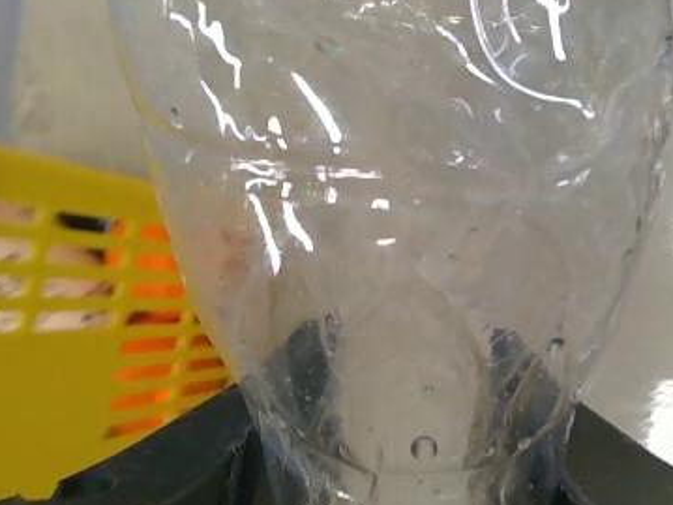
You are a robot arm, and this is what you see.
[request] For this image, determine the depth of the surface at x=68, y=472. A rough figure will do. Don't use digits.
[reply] Thirty-eight centimetres.
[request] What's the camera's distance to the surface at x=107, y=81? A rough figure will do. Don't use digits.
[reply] Fifty-eight centimetres.
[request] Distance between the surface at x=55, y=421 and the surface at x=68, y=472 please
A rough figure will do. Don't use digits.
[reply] Three centimetres.
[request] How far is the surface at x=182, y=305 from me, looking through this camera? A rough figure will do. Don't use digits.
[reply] Forty-two centimetres.
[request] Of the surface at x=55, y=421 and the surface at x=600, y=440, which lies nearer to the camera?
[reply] The surface at x=600, y=440.
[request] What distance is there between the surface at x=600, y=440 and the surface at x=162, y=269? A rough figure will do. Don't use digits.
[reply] Thirty-four centimetres.
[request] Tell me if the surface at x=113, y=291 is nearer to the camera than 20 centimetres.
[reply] No.
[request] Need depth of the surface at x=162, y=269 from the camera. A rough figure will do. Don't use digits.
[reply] Forty centimetres.
